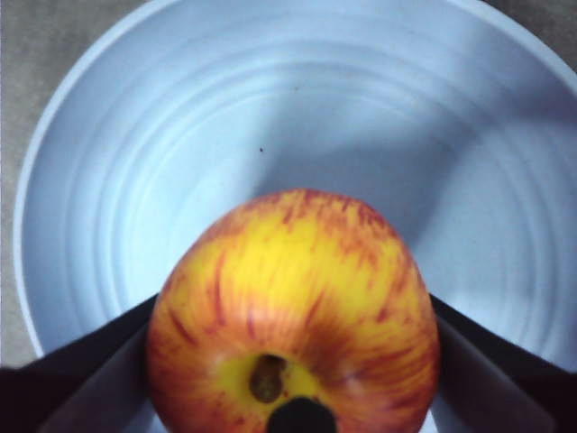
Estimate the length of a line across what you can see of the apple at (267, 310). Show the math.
True size ~ 6.2 cm
Opposite edges: (153, 310), (432, 310)
Size in the image = 432 - 153 = 279 px
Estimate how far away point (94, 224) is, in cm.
16.3
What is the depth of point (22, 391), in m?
0.061
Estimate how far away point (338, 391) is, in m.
0.078
